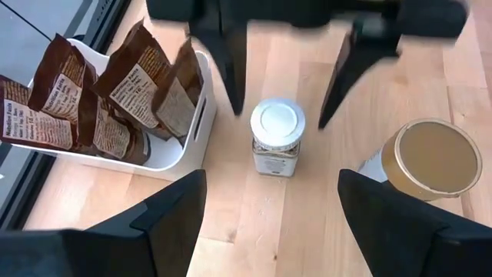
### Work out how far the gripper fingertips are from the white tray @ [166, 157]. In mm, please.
227 millimeters.

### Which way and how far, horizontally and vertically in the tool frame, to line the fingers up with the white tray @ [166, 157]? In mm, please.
Go 112 millimeters left and 69 millimeters down.

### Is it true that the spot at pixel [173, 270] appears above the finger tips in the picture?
Nope.

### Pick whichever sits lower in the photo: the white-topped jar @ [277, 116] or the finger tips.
In the photo, the finger tips appear lower than the white-topped jar @ [277, 116].

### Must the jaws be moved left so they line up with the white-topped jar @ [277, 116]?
Nope

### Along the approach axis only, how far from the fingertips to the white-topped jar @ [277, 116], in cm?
10.0 centimeters or so.

